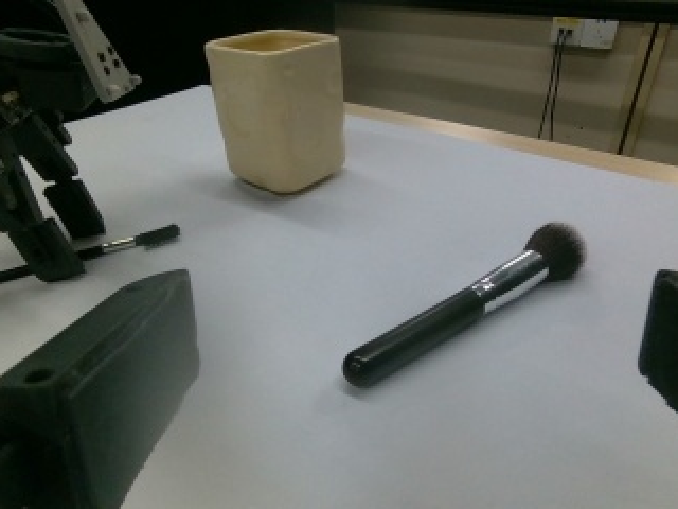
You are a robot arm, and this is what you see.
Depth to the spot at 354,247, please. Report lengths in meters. 0.306 m
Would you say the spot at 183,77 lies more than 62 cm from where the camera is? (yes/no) yes
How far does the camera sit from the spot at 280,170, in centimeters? 35.6 cm
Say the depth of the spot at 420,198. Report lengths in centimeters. 35.7 cm
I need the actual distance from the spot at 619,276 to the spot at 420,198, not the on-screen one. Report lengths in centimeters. 15.2 cm
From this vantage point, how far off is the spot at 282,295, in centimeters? 26.9 cm
